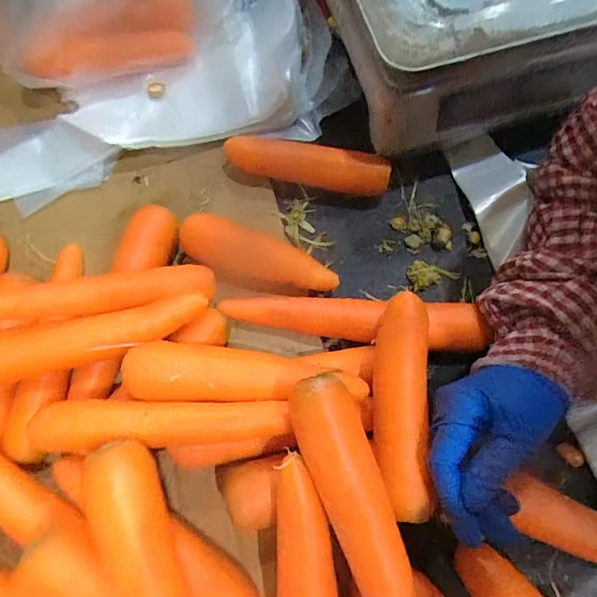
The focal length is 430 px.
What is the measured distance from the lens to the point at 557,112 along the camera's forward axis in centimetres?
36.4

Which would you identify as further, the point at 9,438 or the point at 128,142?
the point at 128,142

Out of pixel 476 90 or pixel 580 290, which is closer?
pixel 580 290

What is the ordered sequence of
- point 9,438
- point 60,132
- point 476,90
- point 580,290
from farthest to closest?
point 60,132 → point 476,90 → point 9,438 → point 580,290

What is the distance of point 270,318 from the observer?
339 mm

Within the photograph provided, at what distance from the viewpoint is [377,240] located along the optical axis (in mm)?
376

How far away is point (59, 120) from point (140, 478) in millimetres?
319

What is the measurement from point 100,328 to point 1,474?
11.3cm

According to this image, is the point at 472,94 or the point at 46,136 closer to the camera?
the point at 472,94

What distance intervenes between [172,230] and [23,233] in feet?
0.448

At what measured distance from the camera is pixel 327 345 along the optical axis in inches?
13.73

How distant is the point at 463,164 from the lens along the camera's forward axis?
14.98 inches

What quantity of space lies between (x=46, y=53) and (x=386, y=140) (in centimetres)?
29.7

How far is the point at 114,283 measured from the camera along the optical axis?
1.015 ft

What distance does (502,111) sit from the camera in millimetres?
357

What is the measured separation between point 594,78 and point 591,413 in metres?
0.265

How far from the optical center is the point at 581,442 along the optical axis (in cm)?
31.0

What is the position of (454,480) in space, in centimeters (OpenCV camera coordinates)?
(8.8, 10.2, 24.0)

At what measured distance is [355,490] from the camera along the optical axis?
23.8 cm

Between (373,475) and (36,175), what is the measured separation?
38.0 cm

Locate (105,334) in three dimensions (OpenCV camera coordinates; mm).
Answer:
(-133, 25, 295)

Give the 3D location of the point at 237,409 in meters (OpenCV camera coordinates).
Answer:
(-0.040, 0.072, 0.277)

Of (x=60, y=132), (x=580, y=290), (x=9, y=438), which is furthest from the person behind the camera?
(x=60, y=132)
